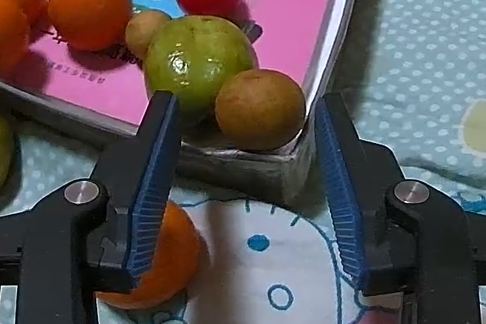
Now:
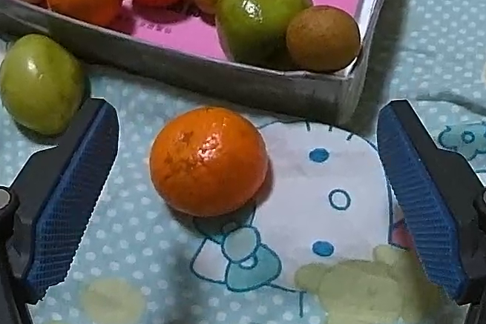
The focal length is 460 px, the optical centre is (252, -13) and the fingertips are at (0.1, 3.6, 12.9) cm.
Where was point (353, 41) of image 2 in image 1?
[293, 115]
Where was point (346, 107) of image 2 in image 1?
[292, 184]
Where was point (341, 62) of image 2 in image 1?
[279, 140]
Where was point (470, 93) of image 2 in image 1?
[444, 158]
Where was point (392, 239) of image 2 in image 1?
out of view
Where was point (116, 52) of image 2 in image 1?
[39, 113]
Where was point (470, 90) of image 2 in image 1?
[445, 154]
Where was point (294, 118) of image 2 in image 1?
[233, 193]
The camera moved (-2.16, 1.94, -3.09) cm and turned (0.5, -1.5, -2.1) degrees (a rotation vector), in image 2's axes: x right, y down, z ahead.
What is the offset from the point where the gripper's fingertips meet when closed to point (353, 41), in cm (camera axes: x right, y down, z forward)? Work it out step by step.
Same point in image 1: (293, 115)
Lens distortion: small
Corrected for the turn = (293, 115) rotated by (-0.5, 1.5, 2.1) degrees = (300, 121)
Shift in y = 121 − 41 = 80 px
Pixels from centre = 121 − (-13) = 134 px
Depth = (focal length × move down − pixels from centre × move ahead) / shift = (460 × 1.94 − 134 × (-3.09)) / 80 = (892.4 − (-414.06)) / 80 = 1306.46 / 80 = 16.3 cm
Right of the camera = (x − centre x) × depth / focal length = (353 − 252) × 16.3 / 460 = 3.6 cm
Down from the camera = (y − centre y) × depth / focal length = (41 − (-13)) × 16.3 / 460 = 1.9 cm
From the fingertips = (right, down, depth) − fingertips = (3.6, 1.9, 16.3) − (0.1, 3.6, 12.9) = (3.5, -1.7, 3.4) cm
Would the fingertips close on that exact spot? no
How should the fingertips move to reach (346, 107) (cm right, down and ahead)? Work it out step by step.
Same point in image 1: (292, 184)
Lens distortion: too large to triangulate
Depth by eye ≈ 16.7 cm
Right of the camera ≈ 3.6 cm
Down from the camera ≈ 4.5 cm
From the fingertips = (right, down, depth) − fingertips = (3.6, 4.5, 16.7) − (0.1, 3.6, 12.9) = (3.5, 0.9, 3.8) cm
Would the fingertips close on that exact spot? no
